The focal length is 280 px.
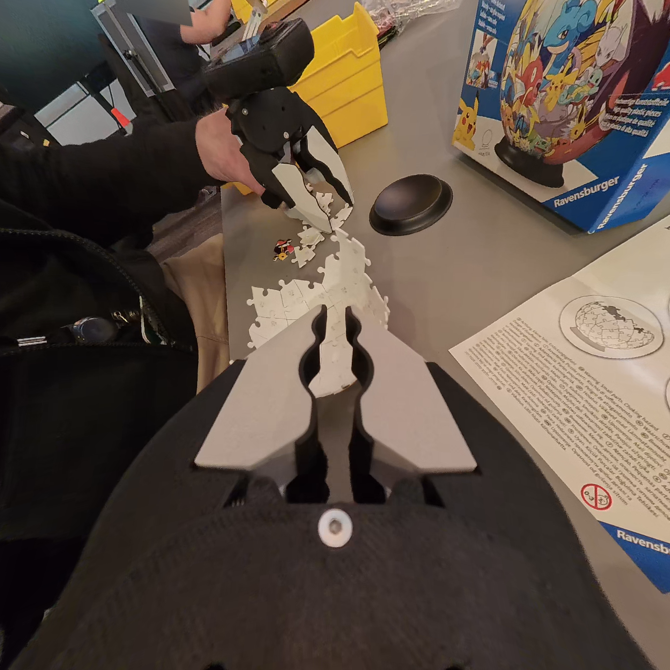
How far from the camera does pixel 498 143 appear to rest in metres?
0.257

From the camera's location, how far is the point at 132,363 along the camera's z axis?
25.5cm

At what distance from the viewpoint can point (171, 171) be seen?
33.9 cm

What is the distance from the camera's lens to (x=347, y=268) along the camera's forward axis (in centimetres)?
21.1

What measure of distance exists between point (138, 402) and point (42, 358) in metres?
0.075

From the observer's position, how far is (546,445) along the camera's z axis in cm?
16.5

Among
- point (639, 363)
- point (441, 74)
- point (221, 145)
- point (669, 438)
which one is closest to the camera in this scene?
point (669, 438)

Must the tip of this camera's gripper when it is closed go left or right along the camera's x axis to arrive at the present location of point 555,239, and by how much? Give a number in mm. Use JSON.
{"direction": "right", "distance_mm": 178}

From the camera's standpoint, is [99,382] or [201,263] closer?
[99,382]

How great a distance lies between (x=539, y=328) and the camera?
0.647ft

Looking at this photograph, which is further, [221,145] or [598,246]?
[221,145]

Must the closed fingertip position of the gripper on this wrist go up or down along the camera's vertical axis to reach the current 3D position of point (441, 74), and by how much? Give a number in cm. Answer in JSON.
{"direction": "up", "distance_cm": 39.4}

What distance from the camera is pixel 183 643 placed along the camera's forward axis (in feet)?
0.124

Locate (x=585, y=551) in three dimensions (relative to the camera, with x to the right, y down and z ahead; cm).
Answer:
(12.4, 10.7, 13.9)

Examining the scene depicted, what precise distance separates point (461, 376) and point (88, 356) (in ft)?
0.956

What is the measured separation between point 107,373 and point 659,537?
0.362 metres

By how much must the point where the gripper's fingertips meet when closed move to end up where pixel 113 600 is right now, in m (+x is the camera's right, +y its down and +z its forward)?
(-0.033, 0.054, -0.111)

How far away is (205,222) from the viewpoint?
85.85 inches

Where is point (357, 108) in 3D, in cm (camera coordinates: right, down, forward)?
(3.3, -32.4, 40.3)

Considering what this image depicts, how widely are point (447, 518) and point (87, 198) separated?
0.480 meters

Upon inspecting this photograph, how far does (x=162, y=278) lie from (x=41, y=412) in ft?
0.699

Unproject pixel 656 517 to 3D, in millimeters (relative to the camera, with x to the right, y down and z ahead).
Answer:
(153, 87, 134)

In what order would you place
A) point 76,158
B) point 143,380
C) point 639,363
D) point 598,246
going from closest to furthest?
1. point 639,363
2. point 598,246
3. point 143,380
4. point 76,158

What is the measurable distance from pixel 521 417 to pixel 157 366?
1.019 feet

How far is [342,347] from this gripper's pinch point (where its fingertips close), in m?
0.053

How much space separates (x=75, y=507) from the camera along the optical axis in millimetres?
199
